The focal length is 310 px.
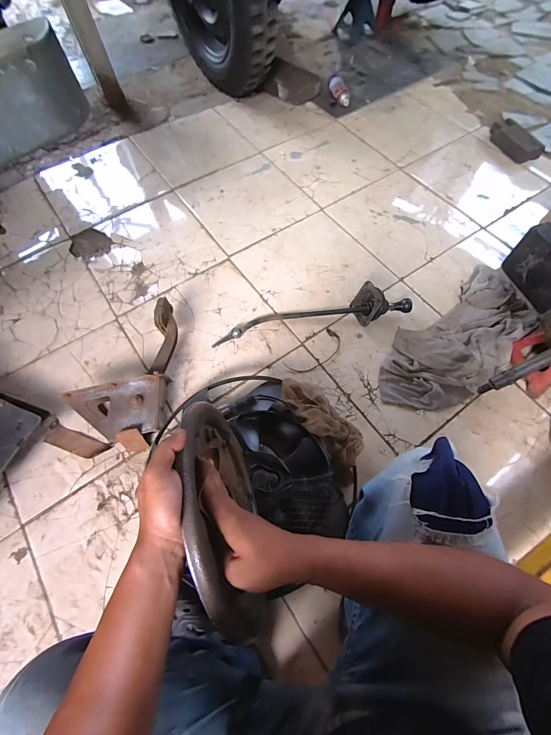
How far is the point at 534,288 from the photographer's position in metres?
0.90

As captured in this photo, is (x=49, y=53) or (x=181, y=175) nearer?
(x=49, y=53)

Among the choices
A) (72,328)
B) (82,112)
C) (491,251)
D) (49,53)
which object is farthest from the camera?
(491,251)

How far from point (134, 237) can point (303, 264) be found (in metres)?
0.57

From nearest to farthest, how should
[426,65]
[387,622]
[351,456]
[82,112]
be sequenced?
1. [387,622]
2. [82,112]
3. [351,456]
4. [426,65]

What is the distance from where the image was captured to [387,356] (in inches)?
33.94

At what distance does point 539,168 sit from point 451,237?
548 mm

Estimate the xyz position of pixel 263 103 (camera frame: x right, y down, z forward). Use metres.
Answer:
(-0.049, -1.127, 1.306)

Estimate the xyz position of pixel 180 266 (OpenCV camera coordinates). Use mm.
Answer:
(-307, -327, 992)

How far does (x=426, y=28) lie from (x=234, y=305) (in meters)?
1.88

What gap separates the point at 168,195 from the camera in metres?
1.10

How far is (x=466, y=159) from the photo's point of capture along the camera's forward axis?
1180 millimetres

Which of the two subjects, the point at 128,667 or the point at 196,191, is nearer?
the point at 128,667

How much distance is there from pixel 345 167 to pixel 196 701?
4.743 feet

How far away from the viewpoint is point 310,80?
1.25 metres

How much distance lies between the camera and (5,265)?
0.98m

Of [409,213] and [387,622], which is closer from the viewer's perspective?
[387,622]

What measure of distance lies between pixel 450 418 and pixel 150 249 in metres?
1.03

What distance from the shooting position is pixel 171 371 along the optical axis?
0.84 m

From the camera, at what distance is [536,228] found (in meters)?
0.86

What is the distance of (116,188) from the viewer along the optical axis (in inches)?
43.34

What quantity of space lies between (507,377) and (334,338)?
16.49 inches

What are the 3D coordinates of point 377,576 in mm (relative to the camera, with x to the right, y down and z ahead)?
(95, 196, 287)
